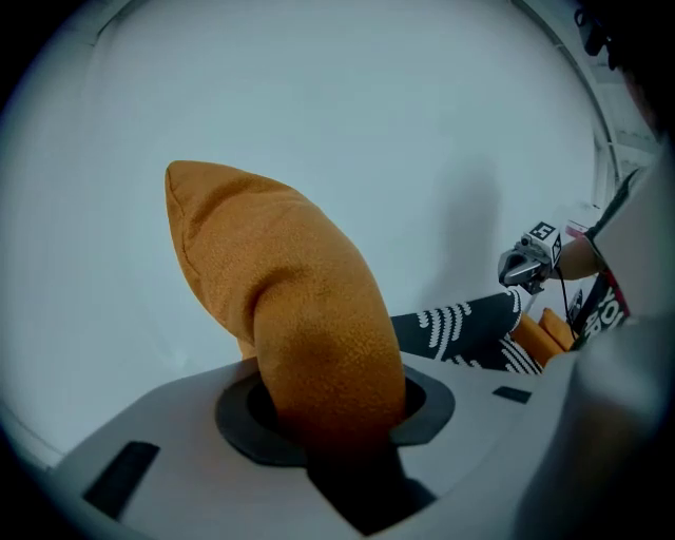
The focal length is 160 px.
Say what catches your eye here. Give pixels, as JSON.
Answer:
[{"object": "orange fabric", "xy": [285, 295]}]

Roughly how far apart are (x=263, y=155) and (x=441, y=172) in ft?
1.81

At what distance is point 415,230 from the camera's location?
0.51 metres

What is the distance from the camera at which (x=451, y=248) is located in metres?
0.56

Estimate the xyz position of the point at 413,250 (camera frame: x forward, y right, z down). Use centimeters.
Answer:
(54.5, 28.2, -7.0)

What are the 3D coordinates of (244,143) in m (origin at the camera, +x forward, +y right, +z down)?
(0.337, -0.256, -0.350)

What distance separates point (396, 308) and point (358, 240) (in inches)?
14.06

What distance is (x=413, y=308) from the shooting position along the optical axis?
26.28 inches

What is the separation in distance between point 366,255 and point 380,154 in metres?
0.32

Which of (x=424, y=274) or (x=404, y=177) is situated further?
(x=424, y=274)

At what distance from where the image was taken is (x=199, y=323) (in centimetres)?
57.7

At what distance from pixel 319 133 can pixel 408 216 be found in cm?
37.1

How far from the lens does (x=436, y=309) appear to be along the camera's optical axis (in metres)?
0.68

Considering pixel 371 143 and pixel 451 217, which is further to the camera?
pixel 451 217

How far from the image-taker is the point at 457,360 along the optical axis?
2.195 feet

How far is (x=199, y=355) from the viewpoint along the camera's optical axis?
2.208 feet

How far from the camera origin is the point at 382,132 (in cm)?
36.1

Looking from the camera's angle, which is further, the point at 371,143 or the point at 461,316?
the point at 461,316
